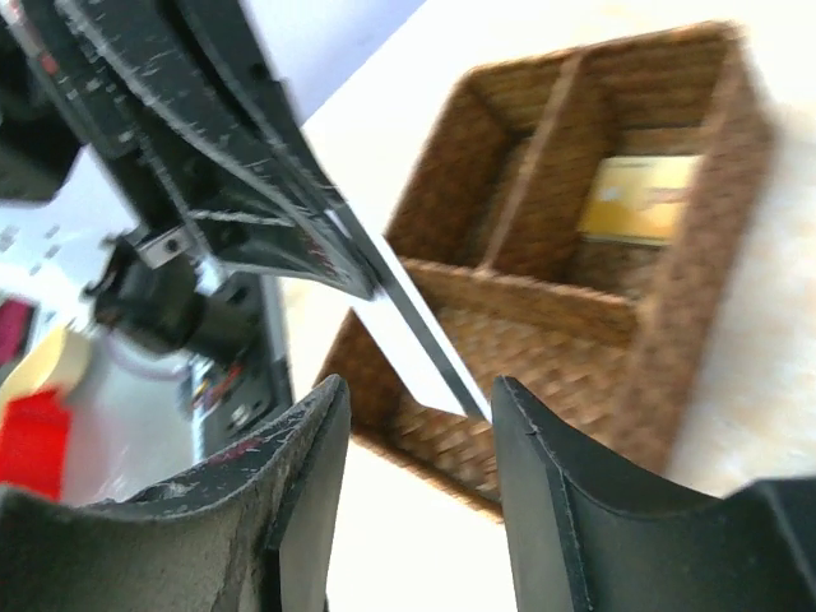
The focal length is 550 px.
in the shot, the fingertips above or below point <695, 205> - below
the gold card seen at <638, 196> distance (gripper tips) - 24 cm
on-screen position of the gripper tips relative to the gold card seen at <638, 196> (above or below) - below
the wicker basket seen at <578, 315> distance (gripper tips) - 15 cm
